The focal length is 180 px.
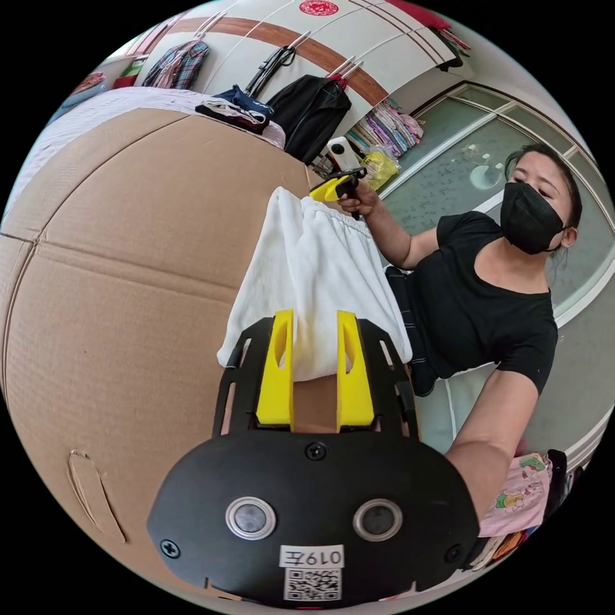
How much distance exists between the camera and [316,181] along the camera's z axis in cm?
71.3

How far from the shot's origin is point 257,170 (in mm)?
447

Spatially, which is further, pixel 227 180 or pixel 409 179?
pixel 409 179

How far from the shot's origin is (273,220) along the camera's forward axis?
36.2 cm

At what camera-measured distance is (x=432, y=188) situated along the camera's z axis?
162.5 cm

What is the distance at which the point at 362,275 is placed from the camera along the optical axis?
390 millimetres

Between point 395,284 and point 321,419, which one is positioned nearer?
point 321,419

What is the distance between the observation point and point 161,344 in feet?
0.55

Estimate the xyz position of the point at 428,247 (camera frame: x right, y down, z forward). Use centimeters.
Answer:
(44.1, -24.5, 56.6)

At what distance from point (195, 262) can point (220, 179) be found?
0.27 m

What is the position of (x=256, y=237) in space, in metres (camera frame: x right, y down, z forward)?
(-0.109, -0.151, 0.332)

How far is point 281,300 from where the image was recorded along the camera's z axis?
281 mm

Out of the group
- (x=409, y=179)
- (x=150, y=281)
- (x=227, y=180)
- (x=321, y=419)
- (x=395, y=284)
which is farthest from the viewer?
(x=409, y=179)

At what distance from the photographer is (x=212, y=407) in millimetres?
178

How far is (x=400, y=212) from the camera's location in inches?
78.15

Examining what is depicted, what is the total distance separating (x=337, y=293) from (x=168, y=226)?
32.2 centimetres

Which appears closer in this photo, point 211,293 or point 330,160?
point 211,293

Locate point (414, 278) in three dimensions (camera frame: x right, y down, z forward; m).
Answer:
(0.391, -0.127, 0.604)

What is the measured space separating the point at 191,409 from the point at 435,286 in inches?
26.72

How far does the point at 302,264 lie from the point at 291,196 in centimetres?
25.4

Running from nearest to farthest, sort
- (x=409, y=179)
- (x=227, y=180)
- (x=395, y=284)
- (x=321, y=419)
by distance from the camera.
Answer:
(x=321, y=419)
(x=227, y=180)
(x=395, y=284)
(x=409, y=179)

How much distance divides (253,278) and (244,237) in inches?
4.33

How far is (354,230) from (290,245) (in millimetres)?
229
